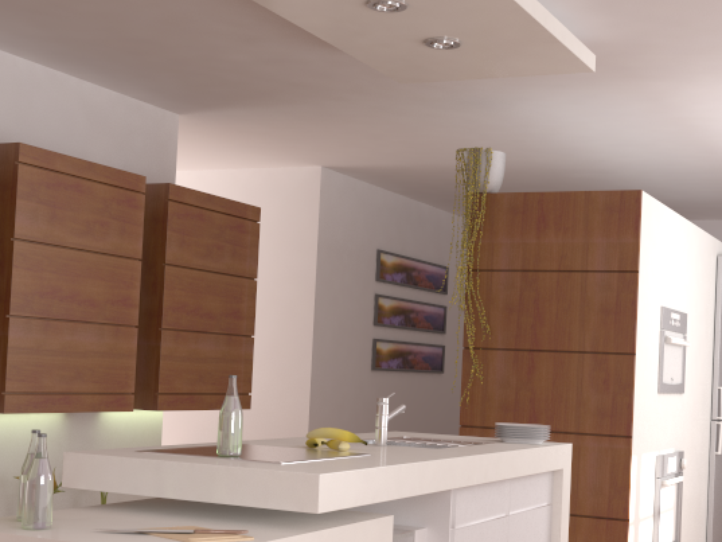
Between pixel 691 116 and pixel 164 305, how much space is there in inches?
117

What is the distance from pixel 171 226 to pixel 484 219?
1.66 metres

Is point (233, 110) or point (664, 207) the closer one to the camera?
point (664, 207)

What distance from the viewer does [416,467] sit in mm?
3510

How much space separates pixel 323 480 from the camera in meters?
3.01

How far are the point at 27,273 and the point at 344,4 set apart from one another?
2065 mm

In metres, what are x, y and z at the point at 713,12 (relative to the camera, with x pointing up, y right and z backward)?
(0.99, 1.36, -4.57)

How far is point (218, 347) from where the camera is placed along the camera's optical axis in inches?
267

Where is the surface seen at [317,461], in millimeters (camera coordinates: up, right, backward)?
(-543, -122, -3380)

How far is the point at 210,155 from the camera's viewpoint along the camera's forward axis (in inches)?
330

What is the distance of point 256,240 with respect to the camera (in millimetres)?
7119

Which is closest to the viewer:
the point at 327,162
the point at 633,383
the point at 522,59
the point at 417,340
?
the point at 522,59

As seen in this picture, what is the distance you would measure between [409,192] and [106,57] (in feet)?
13.6

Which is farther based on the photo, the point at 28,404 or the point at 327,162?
the point at 327,162

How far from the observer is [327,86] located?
616 centimetres

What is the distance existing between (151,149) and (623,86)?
2678 mm

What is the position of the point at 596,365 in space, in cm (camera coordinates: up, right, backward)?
(-46, 115, -577)

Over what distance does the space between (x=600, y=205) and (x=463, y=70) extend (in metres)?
1.16

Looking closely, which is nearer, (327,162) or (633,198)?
(633,198)

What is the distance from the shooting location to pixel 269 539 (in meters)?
2.87

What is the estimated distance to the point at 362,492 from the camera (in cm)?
320

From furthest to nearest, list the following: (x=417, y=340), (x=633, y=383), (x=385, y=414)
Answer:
1. (x=417, y=340)
2. (x=633, y=383)
3. (x=385, y=414)

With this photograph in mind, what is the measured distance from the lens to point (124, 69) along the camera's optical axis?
605 centimetres
